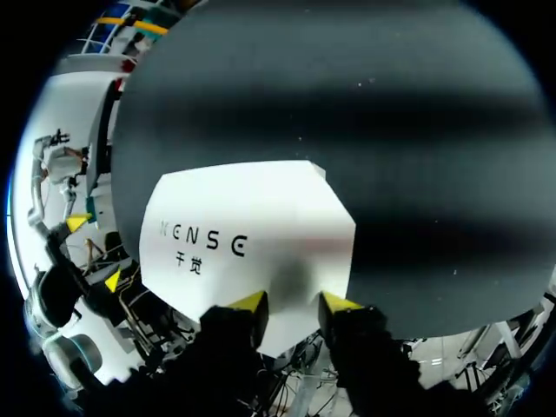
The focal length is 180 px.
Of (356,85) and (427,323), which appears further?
(427,323)

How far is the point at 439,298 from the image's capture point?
0.450 feet

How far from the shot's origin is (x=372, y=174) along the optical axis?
142 mm

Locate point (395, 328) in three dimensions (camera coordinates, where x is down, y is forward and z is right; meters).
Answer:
(0.126, 0.163, 0.125)

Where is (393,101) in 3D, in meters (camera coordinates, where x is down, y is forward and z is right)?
(-0.110, 0.117, 0.093)

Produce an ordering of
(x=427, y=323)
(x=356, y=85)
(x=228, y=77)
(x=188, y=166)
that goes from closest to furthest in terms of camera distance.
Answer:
1. (x=356, y=85)
2. (x=427, y=323)
3. (x=228, y=77)
4. (x=188, y=166)

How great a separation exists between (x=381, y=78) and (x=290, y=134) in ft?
0.359

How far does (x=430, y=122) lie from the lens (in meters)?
0.109

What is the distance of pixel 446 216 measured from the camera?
0.123 m

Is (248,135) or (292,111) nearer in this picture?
(292,111)

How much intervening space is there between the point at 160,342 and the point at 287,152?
268.1cm

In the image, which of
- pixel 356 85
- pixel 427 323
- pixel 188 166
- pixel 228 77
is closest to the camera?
pixel 356 85

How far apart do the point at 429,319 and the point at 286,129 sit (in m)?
0.265

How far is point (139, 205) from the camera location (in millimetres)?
307

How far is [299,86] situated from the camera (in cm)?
14.5

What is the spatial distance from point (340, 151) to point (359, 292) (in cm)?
13.9

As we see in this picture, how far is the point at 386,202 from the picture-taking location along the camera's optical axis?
143 millimetres

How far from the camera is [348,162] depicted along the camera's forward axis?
148 mm

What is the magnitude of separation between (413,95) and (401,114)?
1.07 inches

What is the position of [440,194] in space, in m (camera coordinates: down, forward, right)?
(-0.026, 0.121, 0.134)

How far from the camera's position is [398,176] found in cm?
13.4

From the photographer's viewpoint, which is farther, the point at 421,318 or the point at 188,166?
the point at 188,166

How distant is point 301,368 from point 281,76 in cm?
126.1
